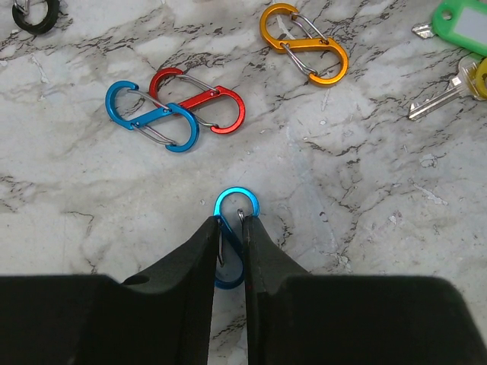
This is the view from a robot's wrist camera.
[request] Closer to the gripper's fingertips: the red S-clip seen at 211,93 or the blue carabiner seen at 227,232?
a) the blue carabiner
b) the red S-clip
[reply] a) the blue carabiner
[request] On which side of the orange S-clip seen at 283,46 does the gripper appear in the picture, right or left?
a) left
b) right
[reply] a) left
[request] Direction in the image for moving the orange S-clip seen at 283,46 to the blue carabiner seen at 227,232? Choose up or down.
a) down
b) up
[reply] a) down
[request] Would the gripper fingertips overshoot the orange S-clip seen at 283,46 given a forward move of 0.1 m?
a) Yes
b) No
[reply] a) Yes
